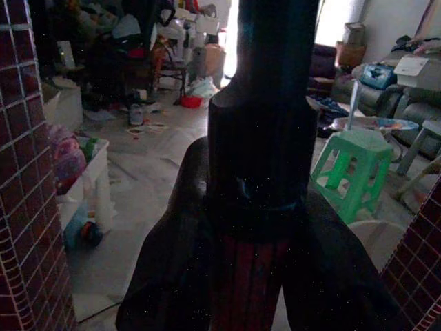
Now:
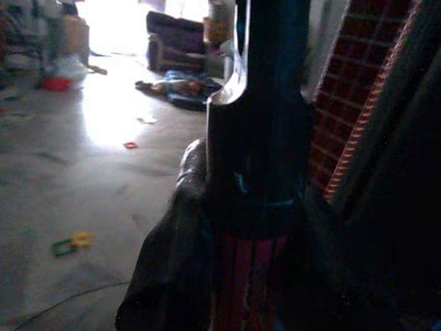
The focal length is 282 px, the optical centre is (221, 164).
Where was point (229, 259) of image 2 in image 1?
on the gripper
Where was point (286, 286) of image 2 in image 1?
on the gripper
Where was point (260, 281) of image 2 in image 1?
on the gripper
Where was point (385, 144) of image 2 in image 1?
out of view
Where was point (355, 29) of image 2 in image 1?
out of view
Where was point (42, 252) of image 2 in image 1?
hidden
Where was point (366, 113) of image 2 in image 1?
out of view
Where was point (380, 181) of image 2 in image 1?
out of view
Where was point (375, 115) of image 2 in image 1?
out of view
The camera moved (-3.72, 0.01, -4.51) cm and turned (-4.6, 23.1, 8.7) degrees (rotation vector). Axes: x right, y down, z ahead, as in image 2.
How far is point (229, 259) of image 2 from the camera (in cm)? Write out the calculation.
In image 1: it moves with the camera, so can't triangulate
Depth ≈ 6.9 cm
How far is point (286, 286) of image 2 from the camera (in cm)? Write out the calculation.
In image 1: it moves with the camera, so can't triangulate
Depth ≈ 6.6 cm
